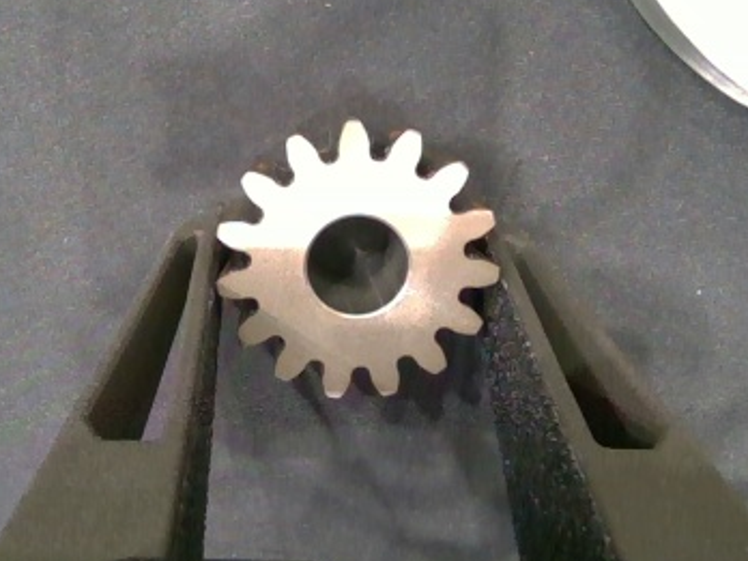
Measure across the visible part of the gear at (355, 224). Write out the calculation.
Real span: about 3.6 cm
Endpoints: (351, 121), (361, 366)
Apparent span = sqrt((361 - 351)^2 + (366 - 121)^2) = 245 px
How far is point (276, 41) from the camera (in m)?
0.119
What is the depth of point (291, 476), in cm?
14.0
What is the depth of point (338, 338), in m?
0.104
